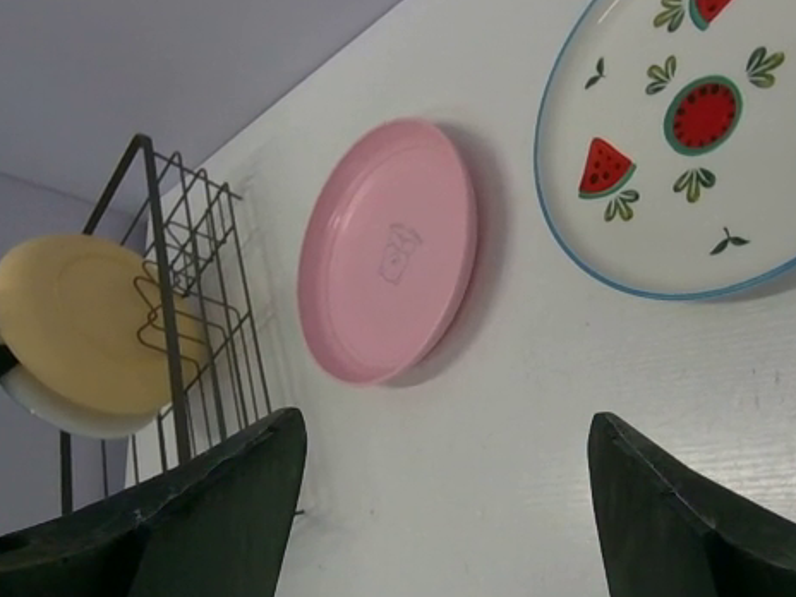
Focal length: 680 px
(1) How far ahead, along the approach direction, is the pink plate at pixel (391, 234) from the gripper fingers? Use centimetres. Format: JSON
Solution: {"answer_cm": 31.1}
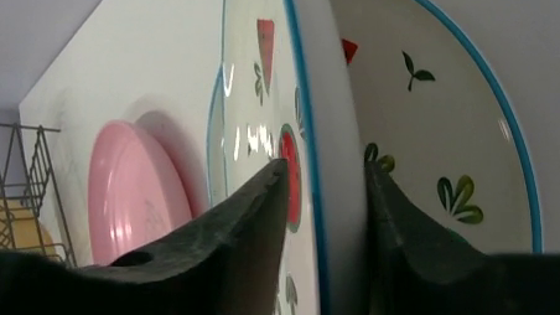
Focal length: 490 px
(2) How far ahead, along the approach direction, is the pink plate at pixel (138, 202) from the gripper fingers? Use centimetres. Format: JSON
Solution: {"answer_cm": 12.7}
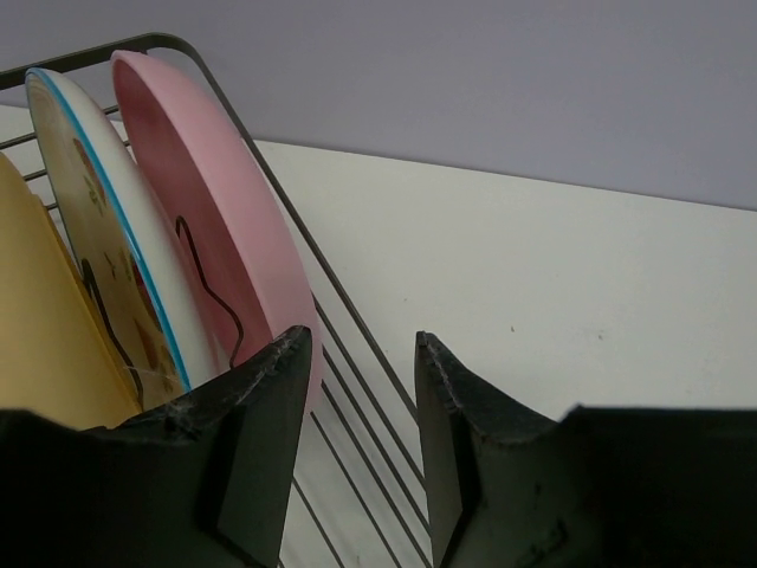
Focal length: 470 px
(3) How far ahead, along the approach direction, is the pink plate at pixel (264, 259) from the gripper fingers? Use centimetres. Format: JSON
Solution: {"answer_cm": 3.5}
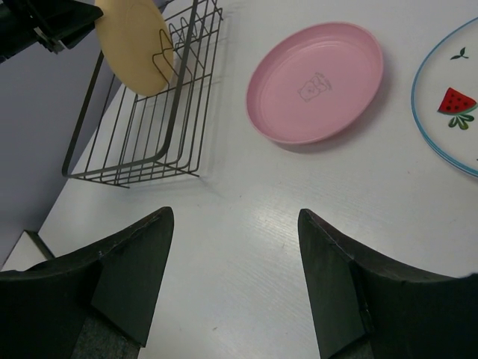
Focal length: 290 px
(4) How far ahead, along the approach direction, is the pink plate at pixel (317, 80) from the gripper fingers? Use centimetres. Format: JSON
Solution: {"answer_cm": 30.3}
